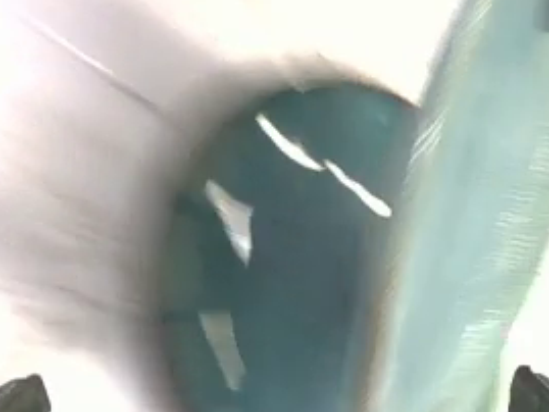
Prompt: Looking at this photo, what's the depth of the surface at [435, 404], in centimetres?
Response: 26.5 centimetres, roughly.

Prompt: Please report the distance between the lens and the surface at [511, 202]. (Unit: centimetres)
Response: Looks like 28.1 centimetres.

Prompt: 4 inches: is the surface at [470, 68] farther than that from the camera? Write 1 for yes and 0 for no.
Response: 1

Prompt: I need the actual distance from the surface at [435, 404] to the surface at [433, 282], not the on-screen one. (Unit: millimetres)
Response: Looks like 49 millimetres.

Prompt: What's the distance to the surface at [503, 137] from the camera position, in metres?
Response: It's roughly 0.260 metres from the lens.

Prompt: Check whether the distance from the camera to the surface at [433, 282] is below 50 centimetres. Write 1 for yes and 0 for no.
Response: 1

